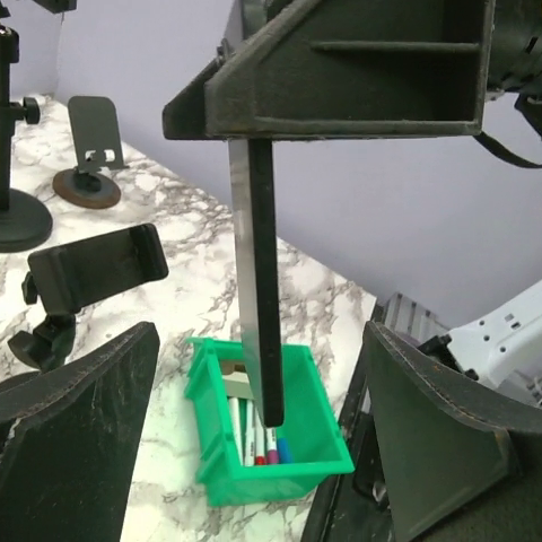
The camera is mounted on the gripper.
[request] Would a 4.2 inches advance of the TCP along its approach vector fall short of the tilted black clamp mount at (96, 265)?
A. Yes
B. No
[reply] B.
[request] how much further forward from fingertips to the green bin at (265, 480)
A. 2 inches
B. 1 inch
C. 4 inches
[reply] B.
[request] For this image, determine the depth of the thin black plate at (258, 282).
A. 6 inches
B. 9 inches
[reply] A.
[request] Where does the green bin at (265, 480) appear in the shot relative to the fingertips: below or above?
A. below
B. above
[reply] A.
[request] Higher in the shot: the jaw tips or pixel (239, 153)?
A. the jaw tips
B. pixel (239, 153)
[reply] B.
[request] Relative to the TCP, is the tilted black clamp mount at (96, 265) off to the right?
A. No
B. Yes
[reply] A.
